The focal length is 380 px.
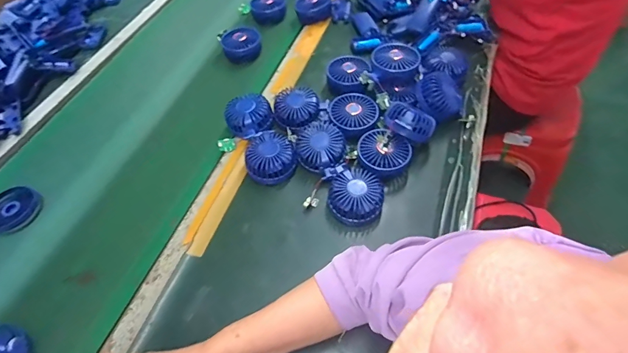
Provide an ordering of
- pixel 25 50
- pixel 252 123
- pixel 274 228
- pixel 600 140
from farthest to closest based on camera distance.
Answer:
1. pixel 600 140
2. pixel 25 50
3. pixel 252 123
4. pixel 274 228

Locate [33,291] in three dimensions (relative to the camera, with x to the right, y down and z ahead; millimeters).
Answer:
(-407, 167, 546)

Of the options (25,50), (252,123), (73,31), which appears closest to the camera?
(252,123)

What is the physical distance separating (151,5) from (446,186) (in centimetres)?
86.4

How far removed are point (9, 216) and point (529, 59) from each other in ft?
3.427

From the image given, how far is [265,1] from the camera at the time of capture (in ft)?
2.899

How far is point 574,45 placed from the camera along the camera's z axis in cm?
77.2

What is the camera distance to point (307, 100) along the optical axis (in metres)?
0.690

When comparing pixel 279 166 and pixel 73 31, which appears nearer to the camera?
pixel 279 166

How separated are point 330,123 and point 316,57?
0.826 ft

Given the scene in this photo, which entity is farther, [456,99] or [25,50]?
[25,50]

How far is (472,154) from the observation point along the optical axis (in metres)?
0.664

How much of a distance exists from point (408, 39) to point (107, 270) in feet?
2.428

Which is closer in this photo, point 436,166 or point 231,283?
point 231,283

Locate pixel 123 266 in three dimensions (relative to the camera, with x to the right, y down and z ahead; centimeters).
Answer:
(-30.5, 14.4, 60.4)

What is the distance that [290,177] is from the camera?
643 mm

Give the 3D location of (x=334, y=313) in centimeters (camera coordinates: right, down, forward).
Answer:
(2.4, 16.0, 44.0)

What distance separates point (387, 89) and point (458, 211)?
0.839 feet

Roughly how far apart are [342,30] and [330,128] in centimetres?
34.4

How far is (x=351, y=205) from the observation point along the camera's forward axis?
22.36 inches

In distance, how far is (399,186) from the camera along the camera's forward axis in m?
0.632

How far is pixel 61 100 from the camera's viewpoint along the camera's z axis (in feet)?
2.593

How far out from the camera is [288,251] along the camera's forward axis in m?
0.579
